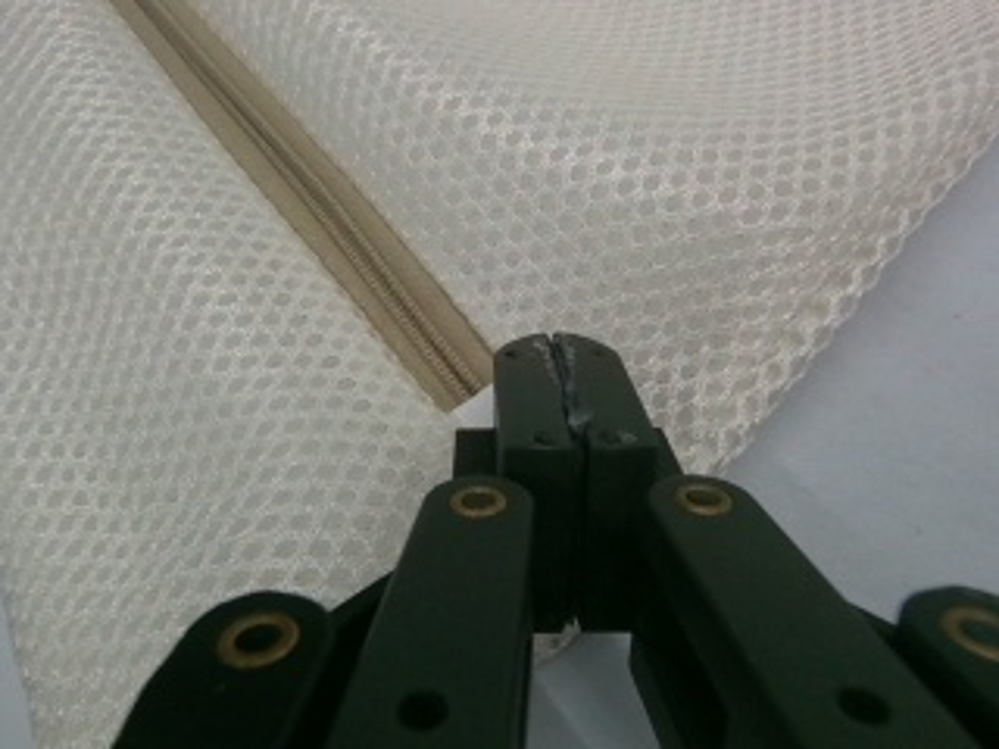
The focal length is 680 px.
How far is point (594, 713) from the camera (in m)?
0.095
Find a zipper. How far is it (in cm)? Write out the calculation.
Position in the image: (319, 201)
Edges: (279, 209), (334, 163)
Span in the image = √((334 - 279)² + (209 - 163)²) = 72 px
Real span ≈ 1.3 cm
Distance from the camera = focal length · real span / span in the image = 680 · 1.3 / 72 = 12.3 cm
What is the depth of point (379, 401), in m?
0.095
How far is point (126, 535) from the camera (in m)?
0.092
